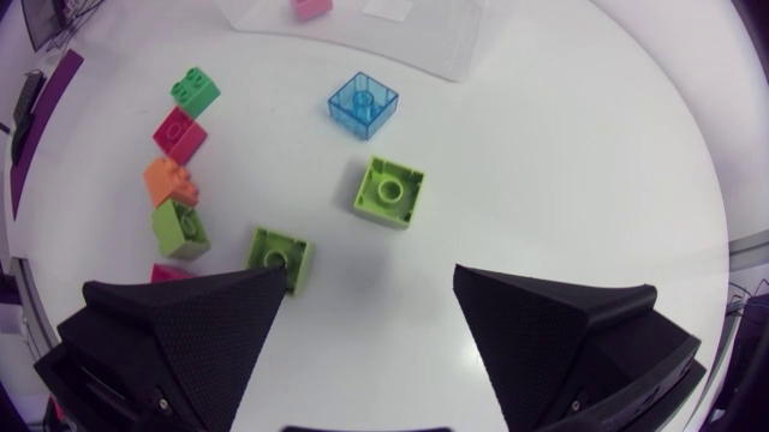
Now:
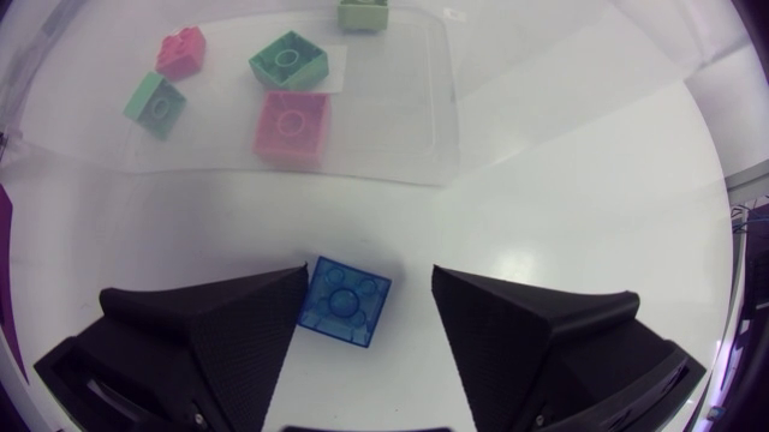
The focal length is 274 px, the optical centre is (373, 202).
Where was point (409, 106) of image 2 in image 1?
[444, 38]
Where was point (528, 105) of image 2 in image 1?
[529, 65]
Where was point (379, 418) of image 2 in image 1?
[360, 223]
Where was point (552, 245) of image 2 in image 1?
[530, 146]
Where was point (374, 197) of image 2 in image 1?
[408, 72]
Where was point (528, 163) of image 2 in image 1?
[519, 92]
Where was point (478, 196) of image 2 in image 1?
[478, 94]
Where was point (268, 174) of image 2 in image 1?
[345, 46]
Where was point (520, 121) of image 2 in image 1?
[520, 70]
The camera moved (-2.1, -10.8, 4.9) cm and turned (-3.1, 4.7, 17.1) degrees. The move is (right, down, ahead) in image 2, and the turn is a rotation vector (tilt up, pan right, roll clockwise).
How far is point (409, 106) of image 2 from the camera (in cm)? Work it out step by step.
Same point in image 1: (444, 38)
Lens distortion: too large to triangulate
Estimated depth ≈ 14.9 cm
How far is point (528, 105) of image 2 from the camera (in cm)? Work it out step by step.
Same point in image 1: (529, 65)
Lens distortion: too large to triangulate
Estimated depth ≈ 15.5 cm
